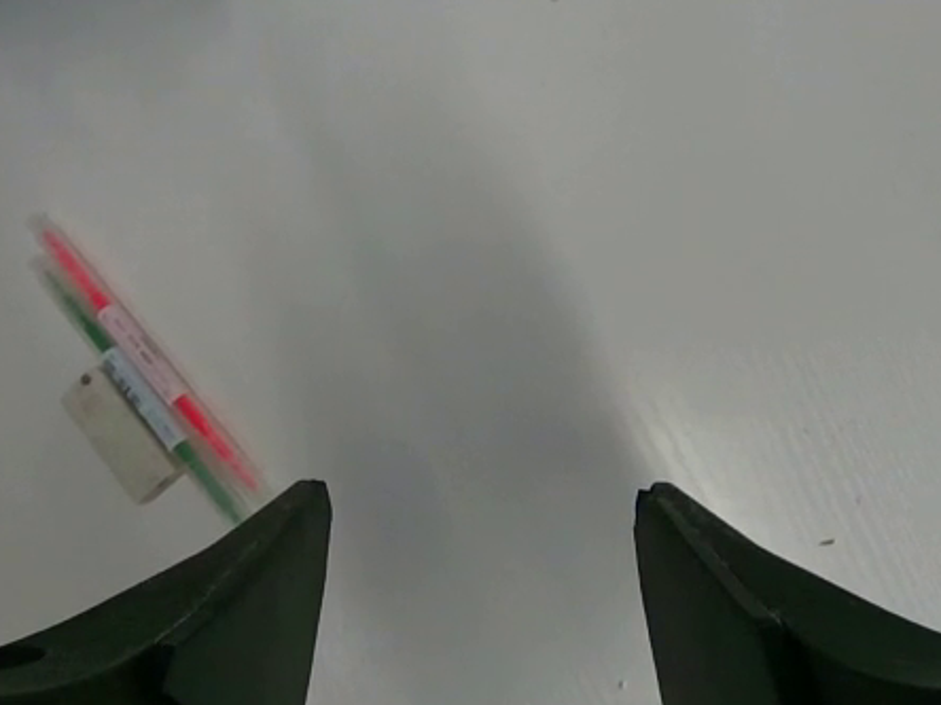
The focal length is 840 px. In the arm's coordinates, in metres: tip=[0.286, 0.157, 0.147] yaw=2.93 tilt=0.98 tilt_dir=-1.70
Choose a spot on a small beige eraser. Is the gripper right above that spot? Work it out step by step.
Small beige eraser: pixel (113, 428)
Going straight down, the gripper lands at: (535, 495)
Error right in the image ≈ -0.163 m
Error up in the image ≈ 0.026 m
Image right, in the arm's axes = (cos(yaw), sin(yaw)) = (cos(2.93), sin(2.93)) = (-0.978, 0.210)
Image up, in the arm's axes = (-sin(yaw), cos(yaw)) = (-0.210, -0.978)
Move = error right × image right + error up × image up = -0.163 × (-0.978, 0.210) + 0.026 × (-0.210, -0.978) = (0.154, -0.060) m
New position = tip + move = (0.286, 0.157) + (0.154, -0.060) = (0.440, 0.097) m
Distance to move = √(0.154² + (-0.060)²) = 0.165 m
Lined up (within 0.02 m)? 0.165 ≥ 0.02, so no
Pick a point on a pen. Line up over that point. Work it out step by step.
Pen: pixel (123, 329)
Going straight down, the gripper lands at: (535, 495)
Error right in the image ≈ -0.160 m
Error up in the image ≈ 0.066 m
Image right, in the arm's axes = (cos(yaw), sin(yaw)) = (cos(2.93), sin(2.93)) = (-0.978, 0.210)
Image up, in the arm's axes = (-sin(yaw), cos(yaw)) = (-0.210, -0.978)
Move = error right × image right + error up × image up = -0.160 × (-0.978, 0.210) + 0.066 × (-0.210, -0.978) = (0.143, -0.098) m
New position = tip + move = (0.286, 0.157) + (0.143, -0.098) = (0.429, 0.059) m
Distance to move = √(0.143² + (-0.098)²) = 0.173 m
Already lined up (within 0.02 m)? 0.173 ≥ 0.02, so no
